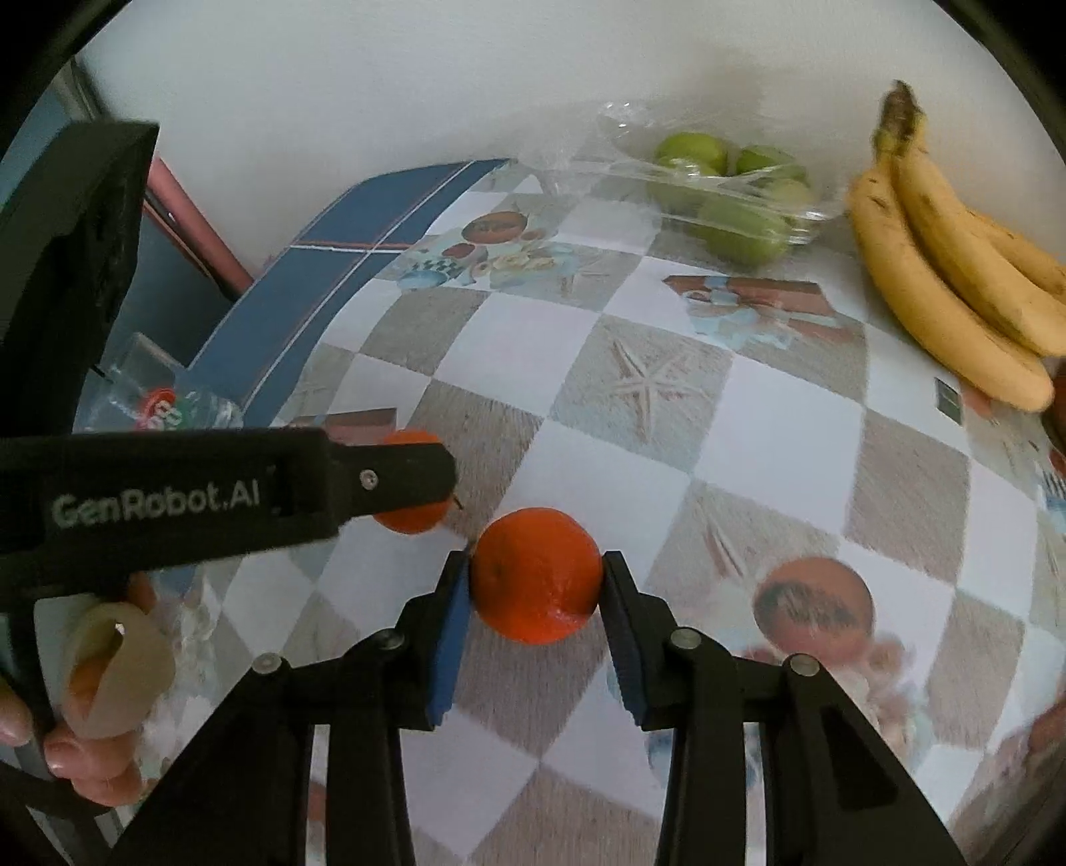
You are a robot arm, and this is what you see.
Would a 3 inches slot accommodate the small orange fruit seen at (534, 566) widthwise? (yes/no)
yes
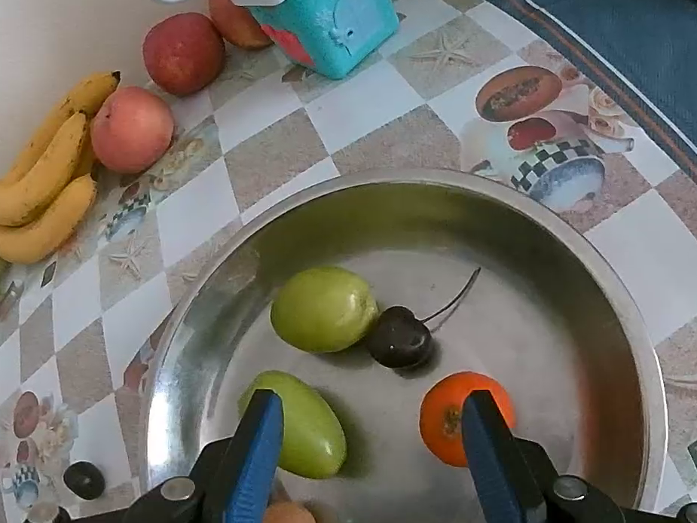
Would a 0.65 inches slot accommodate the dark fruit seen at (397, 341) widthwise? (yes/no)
no
